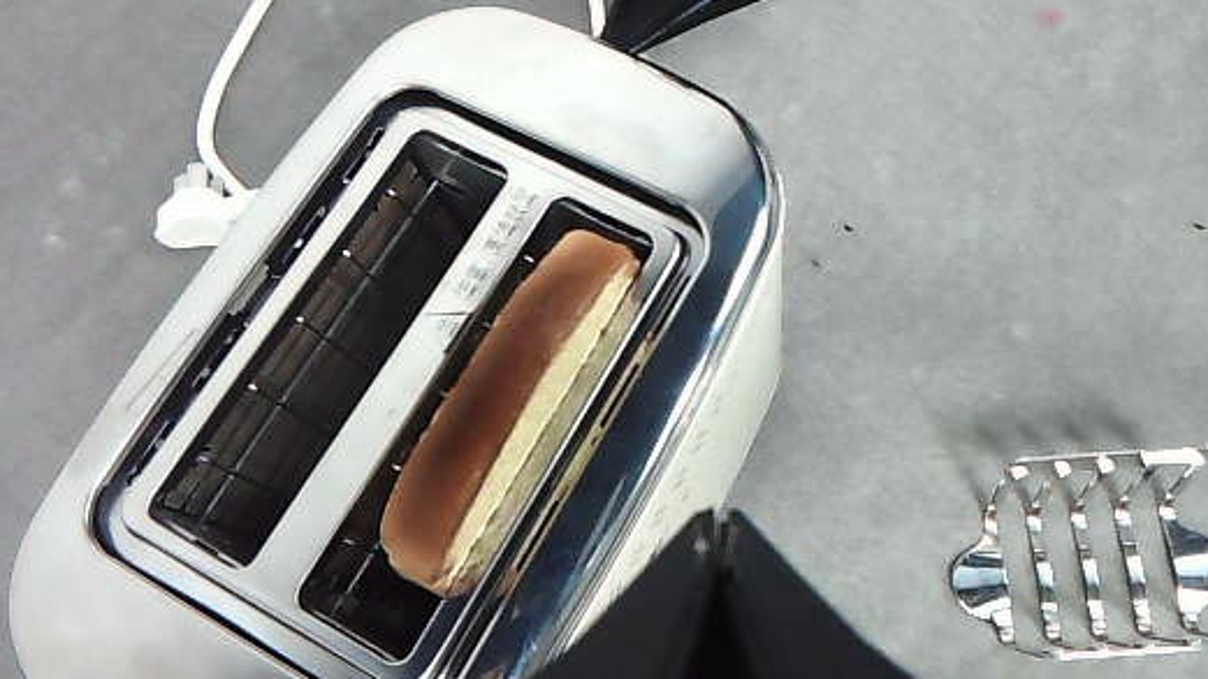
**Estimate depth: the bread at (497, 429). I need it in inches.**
10.8

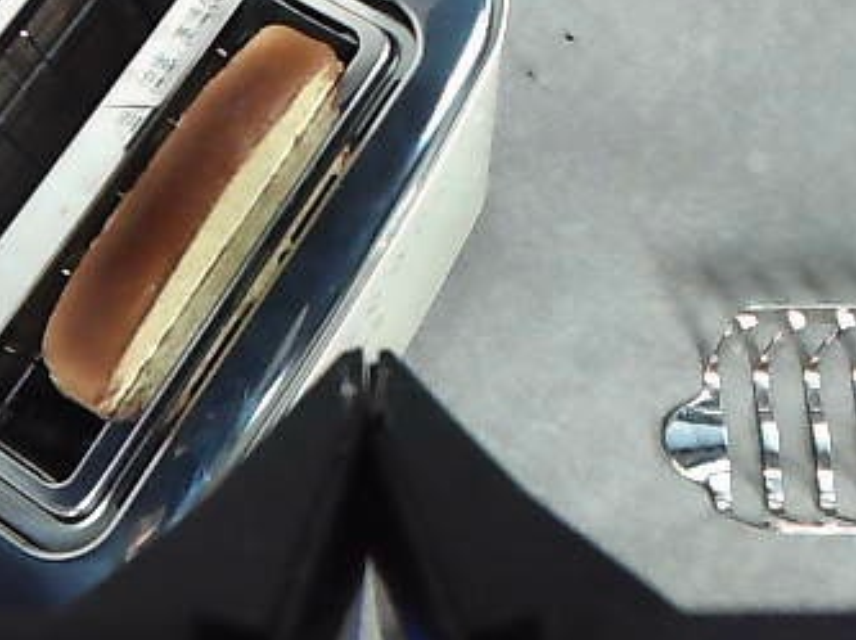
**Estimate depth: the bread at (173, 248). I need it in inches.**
10.9

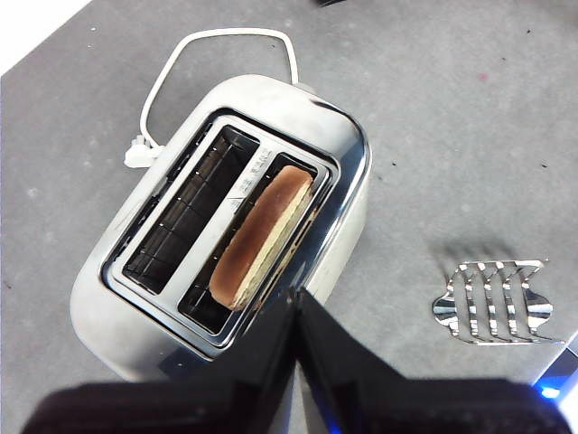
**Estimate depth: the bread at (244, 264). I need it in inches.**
10.1

